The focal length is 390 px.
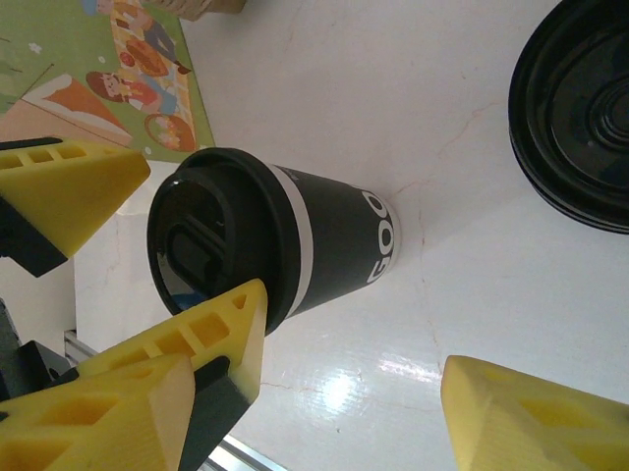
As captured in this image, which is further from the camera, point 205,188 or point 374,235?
point 374,235

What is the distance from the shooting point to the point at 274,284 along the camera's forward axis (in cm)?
14.9

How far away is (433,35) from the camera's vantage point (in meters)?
0.219

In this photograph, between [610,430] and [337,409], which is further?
[337,409]

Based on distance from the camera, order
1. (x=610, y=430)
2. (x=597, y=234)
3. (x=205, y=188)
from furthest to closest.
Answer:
(x=597, y=234) > (x=205, y=188) > (x=610, y=430)

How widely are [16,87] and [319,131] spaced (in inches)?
8.34

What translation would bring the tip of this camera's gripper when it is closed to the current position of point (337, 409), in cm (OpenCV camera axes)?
(1.7, 9.2, 18.4)

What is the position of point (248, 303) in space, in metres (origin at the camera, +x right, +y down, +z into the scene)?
(-0.021, 0.022, 0.126)

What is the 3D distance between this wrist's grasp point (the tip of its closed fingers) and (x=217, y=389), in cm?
3.0

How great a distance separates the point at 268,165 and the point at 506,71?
0.132 m

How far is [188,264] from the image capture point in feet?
0.519

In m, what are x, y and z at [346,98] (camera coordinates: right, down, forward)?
(0.023, -0.093, 0.262)

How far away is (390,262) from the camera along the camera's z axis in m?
0.233

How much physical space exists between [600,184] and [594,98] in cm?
3.2

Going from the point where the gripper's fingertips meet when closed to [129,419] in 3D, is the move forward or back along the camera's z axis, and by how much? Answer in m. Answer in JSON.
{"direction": "back", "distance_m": 0.030}

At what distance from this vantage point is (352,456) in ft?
0.885

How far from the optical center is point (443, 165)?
0.218 meters

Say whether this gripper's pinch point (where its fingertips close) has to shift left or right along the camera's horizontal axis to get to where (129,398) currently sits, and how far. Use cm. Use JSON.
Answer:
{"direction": "left", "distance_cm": 3.4}

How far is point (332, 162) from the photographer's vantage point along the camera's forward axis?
27.3cm

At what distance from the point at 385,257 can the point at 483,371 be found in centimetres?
14.2

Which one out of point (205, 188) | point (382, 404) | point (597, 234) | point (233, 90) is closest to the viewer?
point (205, 188)

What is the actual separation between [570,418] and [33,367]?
16.1 centimetres

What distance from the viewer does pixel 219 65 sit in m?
0.360

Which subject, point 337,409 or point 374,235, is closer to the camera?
point 374,235

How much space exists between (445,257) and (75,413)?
0.627 feet

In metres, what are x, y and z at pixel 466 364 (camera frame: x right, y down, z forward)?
(0.034, 0.028, 0.084)

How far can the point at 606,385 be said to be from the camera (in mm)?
170
